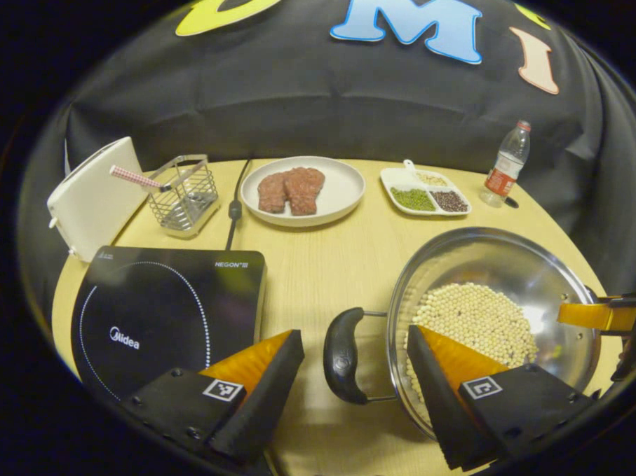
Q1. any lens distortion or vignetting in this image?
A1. Yes, fisheye distortion with dark corners

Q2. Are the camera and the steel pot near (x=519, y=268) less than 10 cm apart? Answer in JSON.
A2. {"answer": false}

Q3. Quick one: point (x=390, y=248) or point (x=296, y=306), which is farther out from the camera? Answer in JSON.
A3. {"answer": "point (x=390, y=248)"}

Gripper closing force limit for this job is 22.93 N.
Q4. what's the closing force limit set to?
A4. The gripper closing force limit is 22.93 N.

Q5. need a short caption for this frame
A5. Gripper view of a cooking setup on a table

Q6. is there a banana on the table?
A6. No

